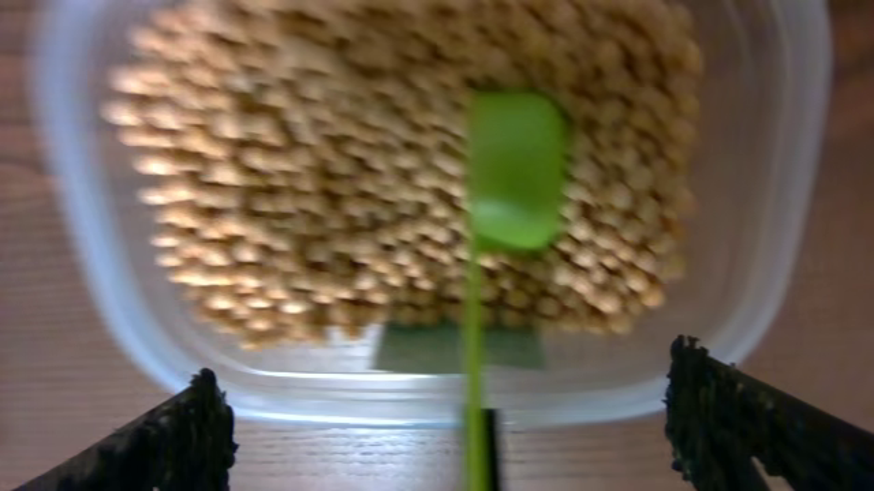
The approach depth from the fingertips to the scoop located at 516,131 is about 4 cm.
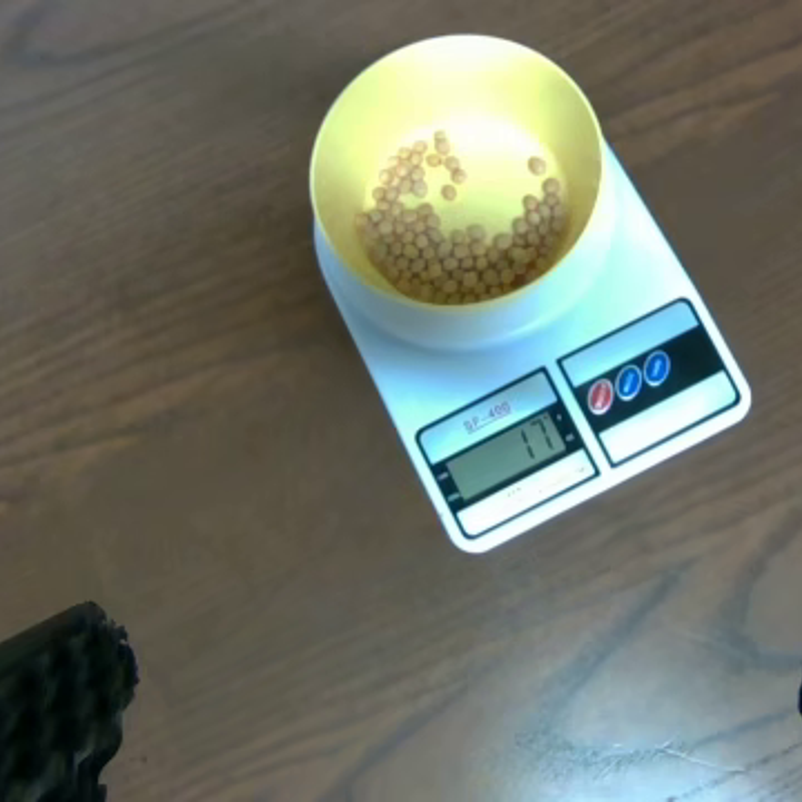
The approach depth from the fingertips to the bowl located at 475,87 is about 27 cm.
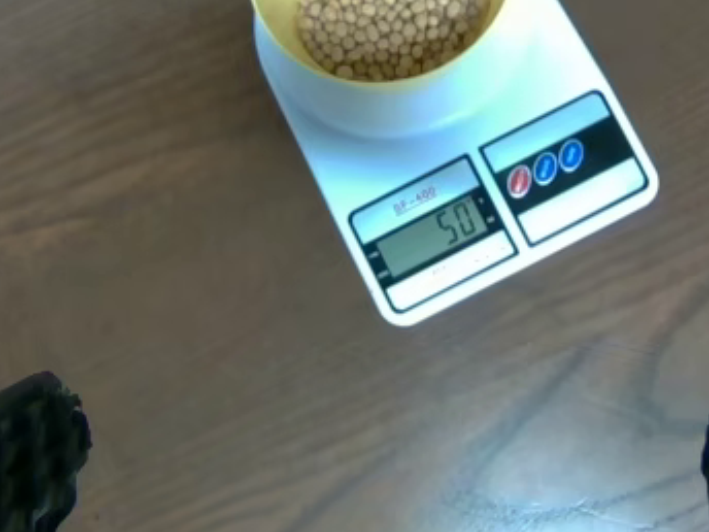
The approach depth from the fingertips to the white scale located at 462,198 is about 22 cm.
